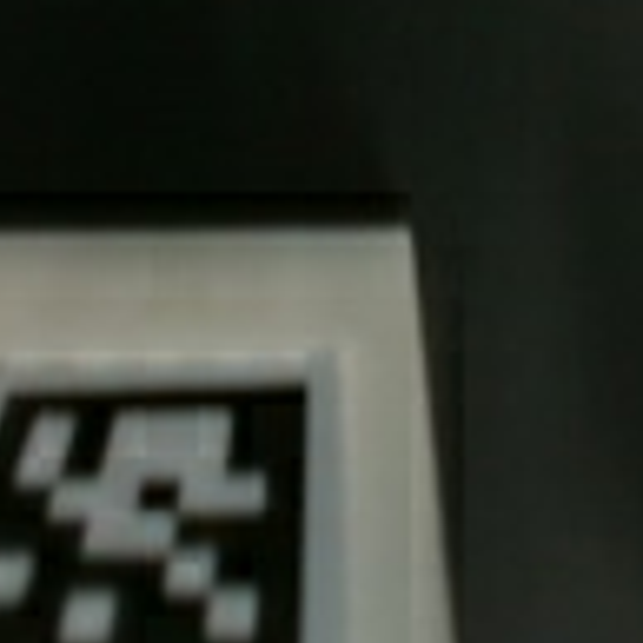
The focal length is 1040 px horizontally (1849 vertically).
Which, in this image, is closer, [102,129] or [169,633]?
[169,633]

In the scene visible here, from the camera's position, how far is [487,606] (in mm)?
93

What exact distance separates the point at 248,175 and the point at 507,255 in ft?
0.071

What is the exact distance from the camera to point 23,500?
63 millimetres

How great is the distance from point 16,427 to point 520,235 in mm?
41

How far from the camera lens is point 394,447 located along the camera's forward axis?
0.215 ft

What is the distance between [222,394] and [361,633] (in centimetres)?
1.9

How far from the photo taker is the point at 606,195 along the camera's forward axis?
0.279 feet

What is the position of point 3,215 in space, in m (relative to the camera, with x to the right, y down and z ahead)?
(-0.026, -0.005, 0.086)

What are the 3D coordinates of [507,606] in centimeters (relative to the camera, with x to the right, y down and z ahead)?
(1.6, 1.4, 9.3)

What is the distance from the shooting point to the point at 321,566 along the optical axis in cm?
5.8

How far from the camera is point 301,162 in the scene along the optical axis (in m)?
0.085

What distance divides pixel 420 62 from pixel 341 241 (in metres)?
0.010

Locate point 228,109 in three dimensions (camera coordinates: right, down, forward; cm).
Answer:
(-0.7, -1.0, 8.4)

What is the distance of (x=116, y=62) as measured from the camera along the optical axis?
8.3 cm

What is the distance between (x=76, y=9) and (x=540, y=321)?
40 mm

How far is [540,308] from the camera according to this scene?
8.7 cm

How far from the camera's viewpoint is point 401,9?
3.23 inches

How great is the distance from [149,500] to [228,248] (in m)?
0.023

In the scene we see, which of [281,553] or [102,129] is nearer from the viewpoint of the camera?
[281,553]

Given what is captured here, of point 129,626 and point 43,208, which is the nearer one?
point 129,626
